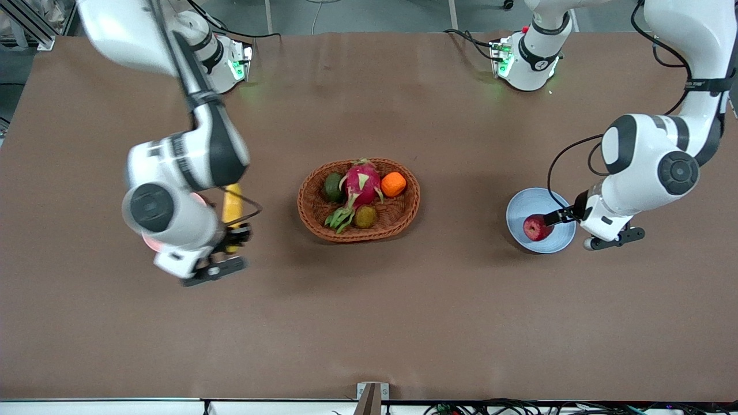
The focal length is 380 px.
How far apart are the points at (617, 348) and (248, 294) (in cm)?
99.4
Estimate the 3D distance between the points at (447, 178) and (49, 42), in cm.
149.8
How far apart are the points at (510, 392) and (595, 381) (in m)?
0.221
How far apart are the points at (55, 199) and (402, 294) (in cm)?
109.0
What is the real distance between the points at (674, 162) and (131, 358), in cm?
126.5
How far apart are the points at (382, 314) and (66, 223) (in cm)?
97.5
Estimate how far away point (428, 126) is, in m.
1.233
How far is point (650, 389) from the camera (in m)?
0.949
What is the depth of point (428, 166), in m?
1.184
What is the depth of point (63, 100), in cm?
129.0
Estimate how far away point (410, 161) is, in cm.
119.0
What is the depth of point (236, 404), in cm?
96.6
